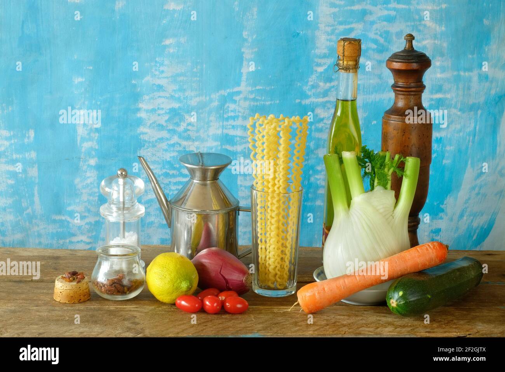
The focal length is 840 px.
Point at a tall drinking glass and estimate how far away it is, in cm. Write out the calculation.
Position in the image: (275, 241)
Endpoints: (274, 296), (276, 192)
Apparent size = √((276 − 274)² + (296 − 192)²) = 104 px
True size ≈ 15.1 cm
Depth = focal length × true size ÷ apparent size = 840 × 15.1 ÷ 104 = 122.0 cm
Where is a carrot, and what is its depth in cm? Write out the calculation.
Position in the image: (363, 282)
Endpoints: (299, 302), (446, 248)
Apparent size = √((446 − 299)² + (302 − 248)²) = 157 px
True size ≈ 21.7 cm
Depth = focal length × true size ÷ apparent size = 840 × 21.7 ÷ 157 = 116.1 cm
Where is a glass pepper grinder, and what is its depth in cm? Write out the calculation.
Position in the image: (122, 208)
Endpoints: (120, 168), (142, 265)
Apparent size = √((142 − 120)² + (265 − 168)²) = 99 px
True size ≈ 15.2 cm
Depth = focal length × true size ÷ apparent size = 840 × 15.2 ÷ 99 = 129.0 cm
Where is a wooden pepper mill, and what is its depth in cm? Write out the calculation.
Position in the image: (408, 123)
Endpoints: (405, 35), (414, 246)
Apparent size = √((414 − 405)² + (246 − 35)²) = 211 px
True size ≈ 32.2 cm
Depth = focal length × true size ÷ apparent size = 840 × 32.2 ÷ 211 = 128.2 cm
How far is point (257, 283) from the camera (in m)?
1.23
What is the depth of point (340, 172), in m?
1.22
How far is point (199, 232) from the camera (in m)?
1.27
